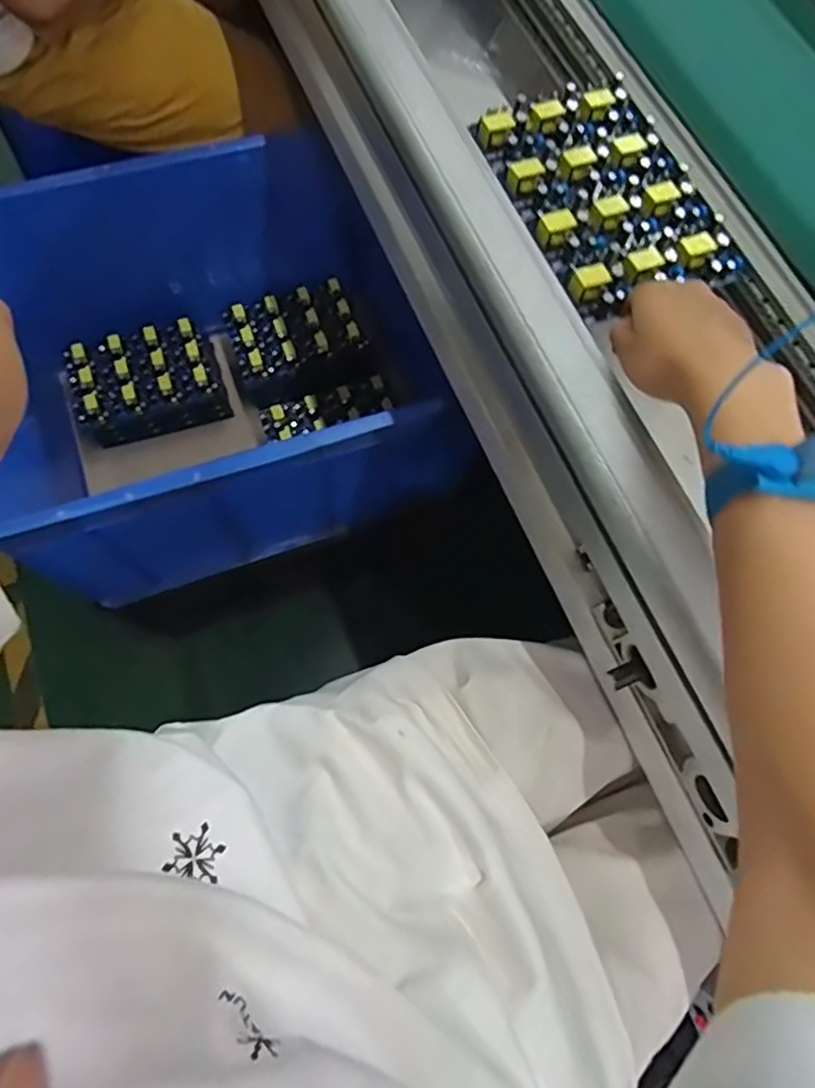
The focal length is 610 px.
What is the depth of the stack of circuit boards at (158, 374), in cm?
86.8
